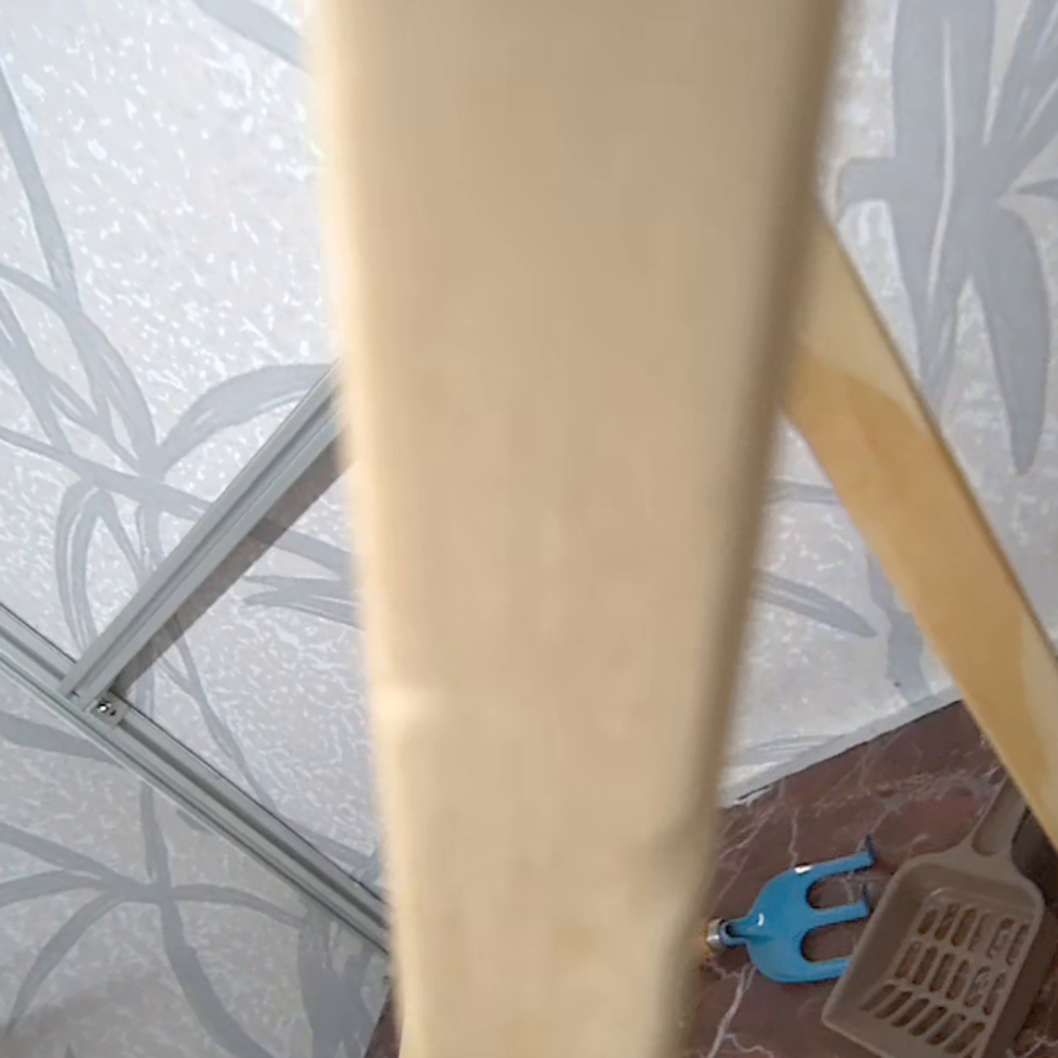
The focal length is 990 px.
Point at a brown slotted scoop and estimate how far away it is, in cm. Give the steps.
Location: (947, 969)
Endpoints: (886, 888), (1045, 974)
Apparent size = √((1045 - 886)² + (974 - 888)²) = 181 px
Physical size ≈ 8.9 cm
Depth = focal length × physical size / apparent size = 990 × 8.9 / 181 = 48.7 cm
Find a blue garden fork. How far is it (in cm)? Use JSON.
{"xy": [781, 921], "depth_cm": 58.2}
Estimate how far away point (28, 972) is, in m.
0.80
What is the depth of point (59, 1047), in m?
0.80
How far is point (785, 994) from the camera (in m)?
0.56
